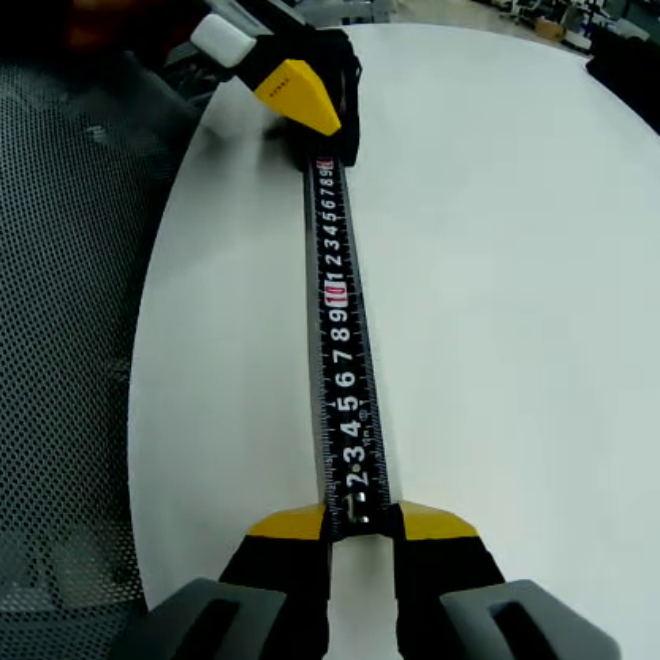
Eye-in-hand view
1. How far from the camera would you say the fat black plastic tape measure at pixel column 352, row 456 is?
121 millimeters.
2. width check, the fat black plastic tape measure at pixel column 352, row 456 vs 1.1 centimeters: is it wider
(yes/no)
Yes.
